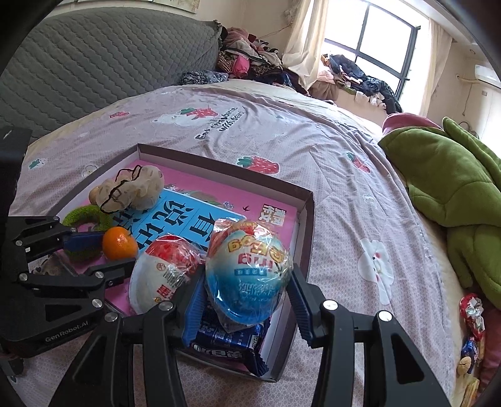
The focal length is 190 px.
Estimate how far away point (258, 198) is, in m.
0.26
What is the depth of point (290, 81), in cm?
161.0
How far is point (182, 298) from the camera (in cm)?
8.2
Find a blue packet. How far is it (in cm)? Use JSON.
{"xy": [240, 347], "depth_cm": 9.6}
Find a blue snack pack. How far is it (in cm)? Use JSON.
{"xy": [249, 265], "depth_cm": 9.6}
